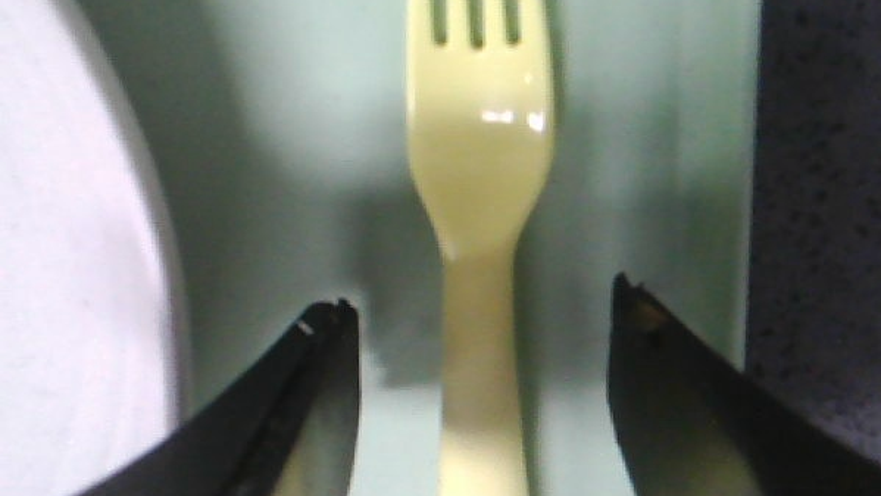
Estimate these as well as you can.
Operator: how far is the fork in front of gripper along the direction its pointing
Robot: about 17mm
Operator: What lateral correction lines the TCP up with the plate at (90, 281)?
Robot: left 68mm
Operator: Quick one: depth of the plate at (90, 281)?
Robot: about 126mm
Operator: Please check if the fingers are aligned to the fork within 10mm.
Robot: no
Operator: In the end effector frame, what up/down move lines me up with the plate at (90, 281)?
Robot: up 6mm
